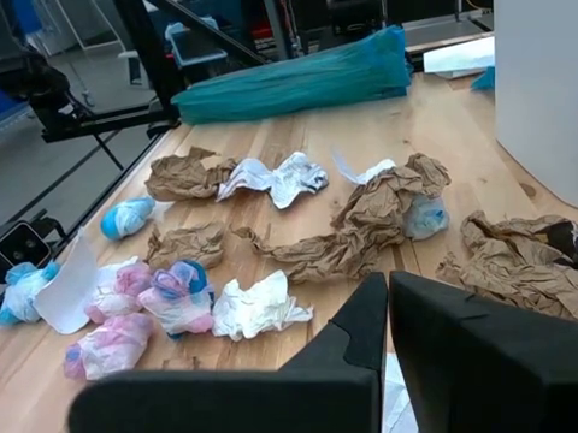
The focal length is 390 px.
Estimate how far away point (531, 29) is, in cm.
32.3
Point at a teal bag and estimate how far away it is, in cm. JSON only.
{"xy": [355, 72], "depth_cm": 59.1}
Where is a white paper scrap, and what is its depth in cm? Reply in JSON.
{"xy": [254, 310], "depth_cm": 28.4}
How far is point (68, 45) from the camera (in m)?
4.670
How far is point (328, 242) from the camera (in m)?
0.342
